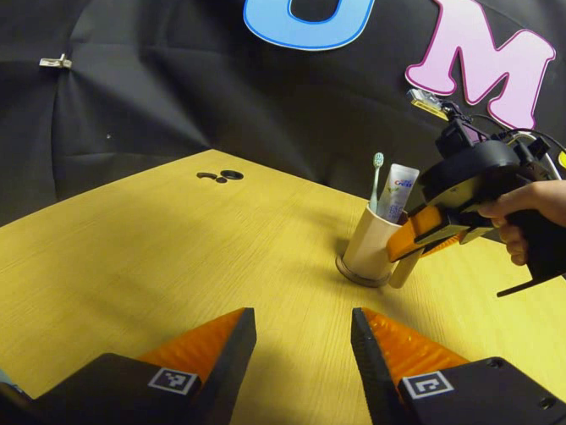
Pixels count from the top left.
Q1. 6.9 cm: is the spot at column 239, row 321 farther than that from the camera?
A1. Yes.

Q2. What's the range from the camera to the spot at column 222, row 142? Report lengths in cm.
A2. Around 71.9 cm.

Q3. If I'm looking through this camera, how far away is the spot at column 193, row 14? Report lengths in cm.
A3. Around 48.6 cm.

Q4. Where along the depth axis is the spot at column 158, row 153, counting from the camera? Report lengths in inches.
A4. Around 27.8 in.

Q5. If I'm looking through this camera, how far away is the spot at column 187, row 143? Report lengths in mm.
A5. Around 710 mm.

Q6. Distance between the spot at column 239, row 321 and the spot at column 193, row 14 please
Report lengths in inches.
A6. Around 29.5 in.

